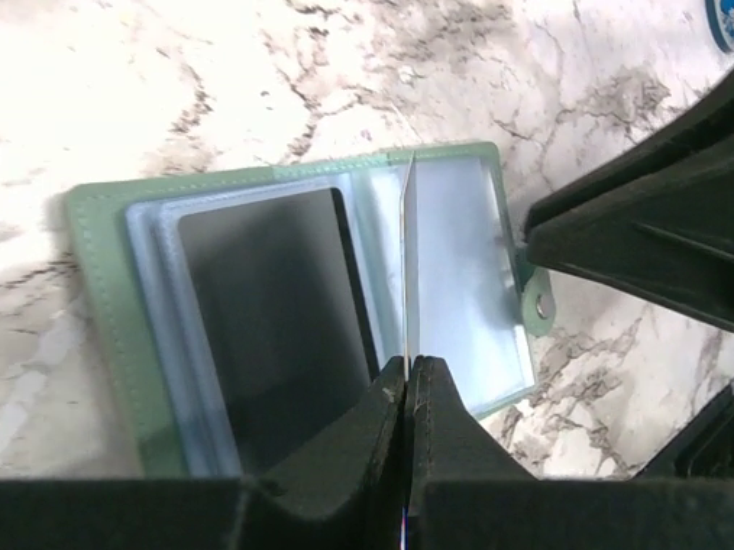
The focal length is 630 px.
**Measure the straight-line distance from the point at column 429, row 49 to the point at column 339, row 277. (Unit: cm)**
approx. 10.2cm

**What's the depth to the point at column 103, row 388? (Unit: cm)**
approx. 15.9cm

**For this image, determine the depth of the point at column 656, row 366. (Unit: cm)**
approx. 35.0cm

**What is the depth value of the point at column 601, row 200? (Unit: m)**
approx. 0.200m

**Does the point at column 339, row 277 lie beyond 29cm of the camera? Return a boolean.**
false

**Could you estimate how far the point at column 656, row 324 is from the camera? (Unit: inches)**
approx. 13.8in

